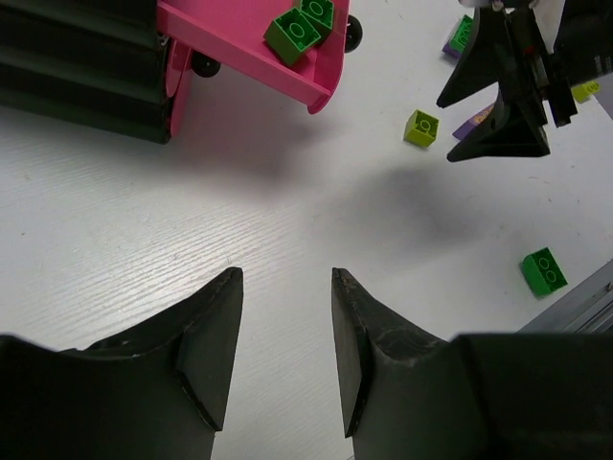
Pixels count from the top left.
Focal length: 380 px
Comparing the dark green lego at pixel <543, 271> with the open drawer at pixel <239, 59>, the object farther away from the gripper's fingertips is the dark green lego.
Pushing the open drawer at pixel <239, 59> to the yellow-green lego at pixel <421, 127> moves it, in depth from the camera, farther
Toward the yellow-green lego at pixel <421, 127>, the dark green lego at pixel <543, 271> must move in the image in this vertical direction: up.
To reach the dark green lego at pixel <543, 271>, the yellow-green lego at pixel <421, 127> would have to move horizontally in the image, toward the right.
